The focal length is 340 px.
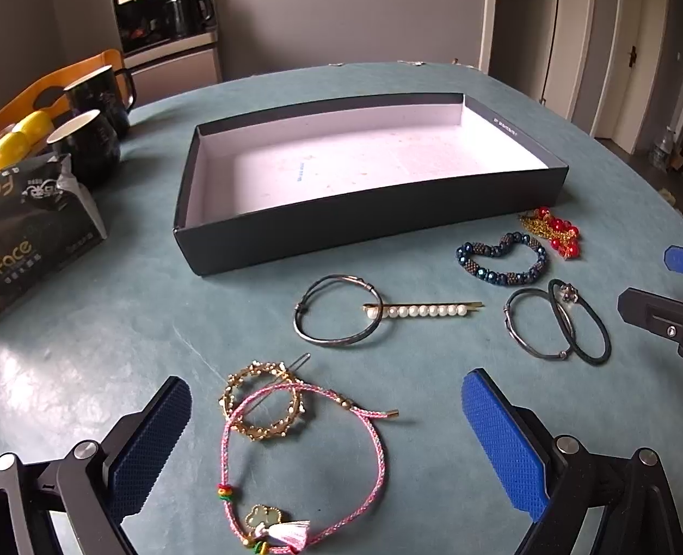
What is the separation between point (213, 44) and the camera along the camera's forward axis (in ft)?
2.758

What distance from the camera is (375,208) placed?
0.200 meters

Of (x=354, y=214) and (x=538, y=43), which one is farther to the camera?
(x=538, y=43)

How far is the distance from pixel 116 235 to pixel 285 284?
16.8cm

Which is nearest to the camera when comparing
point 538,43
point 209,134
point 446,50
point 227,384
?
point 227,384

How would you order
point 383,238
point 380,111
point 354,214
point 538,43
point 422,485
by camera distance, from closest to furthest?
point 422,485
point 354,214
point 383,238
point 380,111
point 538,43

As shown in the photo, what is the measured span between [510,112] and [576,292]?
0.349m

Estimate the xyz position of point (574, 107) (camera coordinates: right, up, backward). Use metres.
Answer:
(1.677, 1.217, -1.736)

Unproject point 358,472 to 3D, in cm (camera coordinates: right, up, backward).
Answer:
(0.8, -8.3, -12.7)

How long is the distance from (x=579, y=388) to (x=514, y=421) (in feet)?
0.366

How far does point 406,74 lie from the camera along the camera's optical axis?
51.8cm

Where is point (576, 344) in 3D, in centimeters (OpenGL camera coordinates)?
(14.2, -3.9, -16.2)

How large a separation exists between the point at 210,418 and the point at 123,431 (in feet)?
0.257

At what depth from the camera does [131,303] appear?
189 mm

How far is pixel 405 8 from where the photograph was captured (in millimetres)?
1156

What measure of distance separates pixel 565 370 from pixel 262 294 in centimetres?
18.3

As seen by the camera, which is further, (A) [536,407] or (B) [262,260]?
(B) [262,260]

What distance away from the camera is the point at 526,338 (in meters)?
0.168

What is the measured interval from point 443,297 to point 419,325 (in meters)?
0.025

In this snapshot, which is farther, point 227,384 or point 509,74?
point 509,74

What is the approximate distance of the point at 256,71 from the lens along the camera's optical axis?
123.4 centimetres

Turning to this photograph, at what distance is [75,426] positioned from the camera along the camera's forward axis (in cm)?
13.0

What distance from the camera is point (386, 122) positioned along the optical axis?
0.331m
